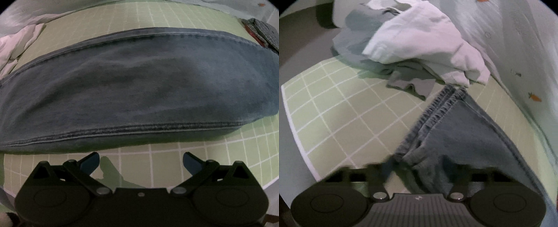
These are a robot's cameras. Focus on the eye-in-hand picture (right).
Question: Say the depth of the point at (378, 182). Roughly is fine.
Answer: ~71 millimeters

Question: Has the point at (402, 151) got more than 90 millimeters of space between it and the camera?
Answer: Yes

Question: Find the distance between the point at (319, 82) and the camera. Roughly is fine.
Answer: ~167 millimeters

Question: dist the point at (378, 182) to the point at (416, 72)? Roughly is fine.
Answer: ~216 millimeters

Question: Tell me: the point at (430, 20) or the point at (333, 130), which is nearer the camera?
Answer: The point at (333, 130)

Question: Find the depth of the point at (416, 72). Roughly is fine.
Answer: ~236 millimeters

Question: how far away is the point at (412, 190) from the camera in this shot
Roughly is fine.
Answer: ~148 millimeters

